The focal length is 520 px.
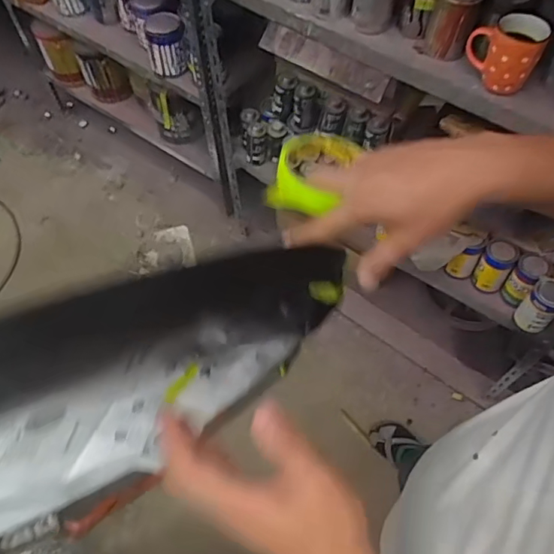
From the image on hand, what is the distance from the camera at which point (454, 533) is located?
1.153ft

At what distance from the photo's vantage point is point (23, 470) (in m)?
0.555

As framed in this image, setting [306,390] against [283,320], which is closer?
[283,320]

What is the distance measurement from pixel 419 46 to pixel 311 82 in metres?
0.397

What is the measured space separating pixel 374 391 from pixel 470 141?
4.106 feet

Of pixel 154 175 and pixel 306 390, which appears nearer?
pixel 306 390

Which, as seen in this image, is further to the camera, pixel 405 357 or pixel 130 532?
pixel 405 357

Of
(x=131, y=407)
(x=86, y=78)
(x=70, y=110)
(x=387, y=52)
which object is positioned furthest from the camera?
(x=70, y=110)

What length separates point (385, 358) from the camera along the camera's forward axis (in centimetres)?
160.7

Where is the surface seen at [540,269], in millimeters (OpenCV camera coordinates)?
(585, -16, 1145)

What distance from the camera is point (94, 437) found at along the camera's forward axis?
56.7 cm

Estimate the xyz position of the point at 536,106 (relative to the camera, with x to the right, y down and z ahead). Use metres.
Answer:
(0.431, -0.283, 0.866)

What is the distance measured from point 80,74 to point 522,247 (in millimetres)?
1498

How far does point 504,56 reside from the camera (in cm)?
79.7

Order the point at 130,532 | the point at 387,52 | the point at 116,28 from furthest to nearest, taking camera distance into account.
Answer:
1. the point at 116,28
2. the point at 130,532
3. the point at 387,52

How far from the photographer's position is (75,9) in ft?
5.027

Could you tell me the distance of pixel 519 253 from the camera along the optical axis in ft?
3.784

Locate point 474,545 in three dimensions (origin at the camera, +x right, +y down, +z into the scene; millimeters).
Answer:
(129, 175, 330)

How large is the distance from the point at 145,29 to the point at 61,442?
3.832 feet

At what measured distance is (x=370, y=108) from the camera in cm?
122.3

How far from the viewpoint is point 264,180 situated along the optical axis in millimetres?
1515

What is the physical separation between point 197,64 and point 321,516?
124.4 centimetres

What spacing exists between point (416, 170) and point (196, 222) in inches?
60.06
